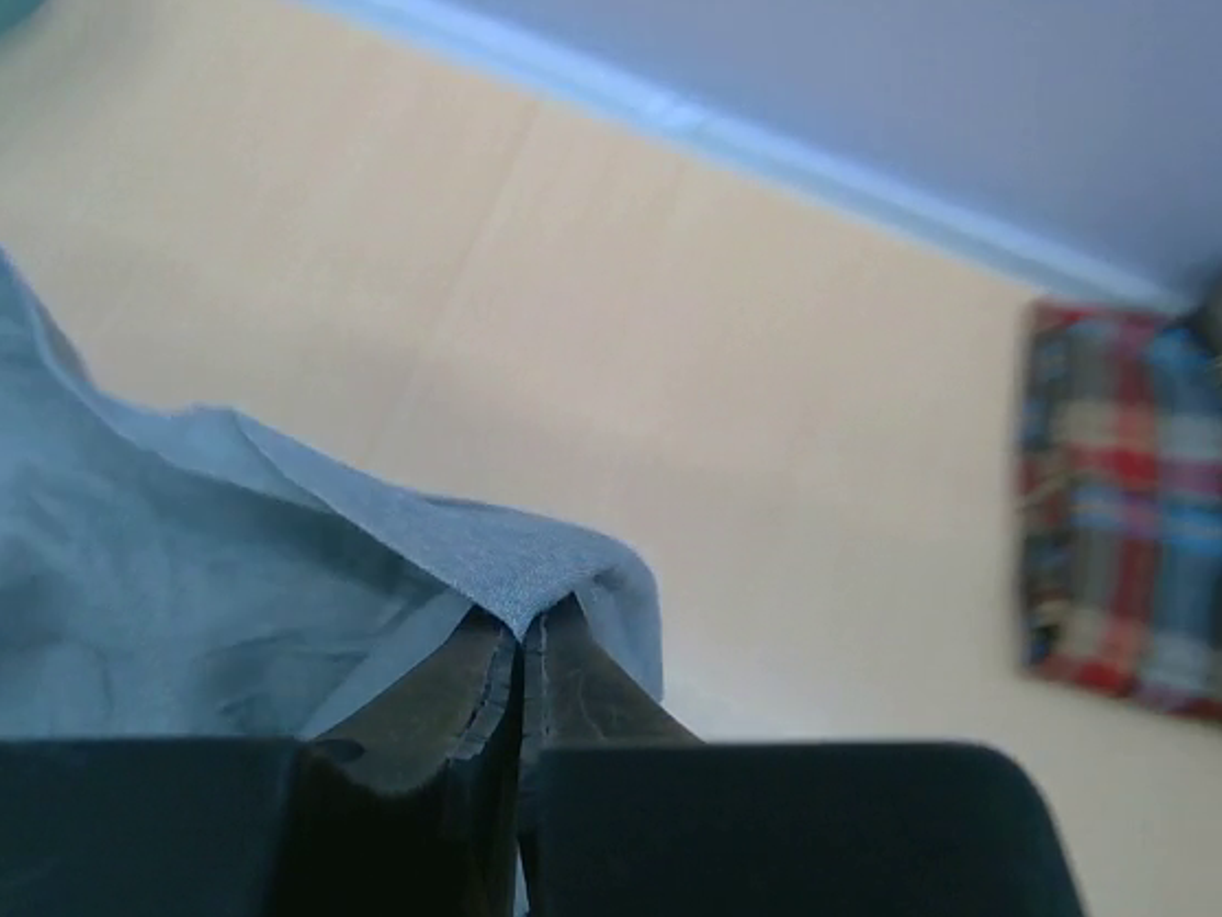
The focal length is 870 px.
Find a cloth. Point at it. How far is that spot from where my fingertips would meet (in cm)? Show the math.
Where the fingertips would meet: at (531, 588), depth ≈ 14.9 cm
Cloth: at (1139, 459), depth ≈ 40.7 cm
Forward = object depth - fingertip depth = 40.7 - 14.9 = 25.8 cm
Right of the fingertips ≈ 28.0 cm
Down from the fingertips ≈ -2.7 cm
Total distance = √(forward² + right² + down²) = √(25.8² + 28.0² + (-2.7)²) = 38.2 cm
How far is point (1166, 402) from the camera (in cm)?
41.8
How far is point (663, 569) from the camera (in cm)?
40.5
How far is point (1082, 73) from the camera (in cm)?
40.4
